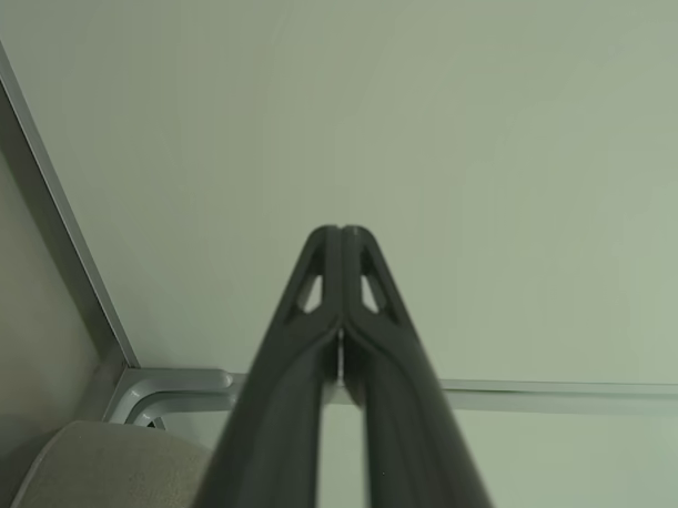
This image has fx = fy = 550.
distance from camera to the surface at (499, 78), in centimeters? 55.6 centimeters
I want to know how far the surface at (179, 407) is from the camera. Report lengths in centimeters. 98.4 centimeters
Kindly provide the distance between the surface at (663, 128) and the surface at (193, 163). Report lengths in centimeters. 53.0 centimeters
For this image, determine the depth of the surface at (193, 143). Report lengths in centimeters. 64.0 centimeters
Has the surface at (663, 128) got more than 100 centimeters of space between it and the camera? no
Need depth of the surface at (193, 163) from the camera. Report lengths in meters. 0.660 meters
